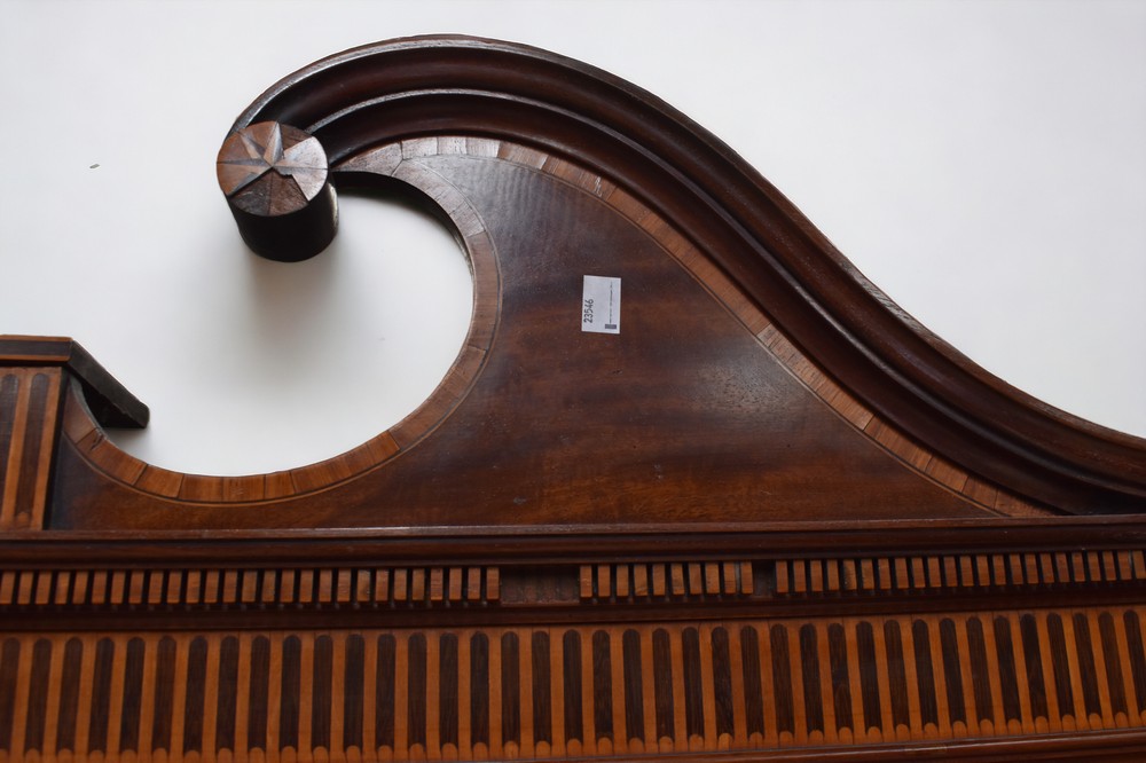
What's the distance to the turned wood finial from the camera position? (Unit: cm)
89.0
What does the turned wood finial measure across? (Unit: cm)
6.2
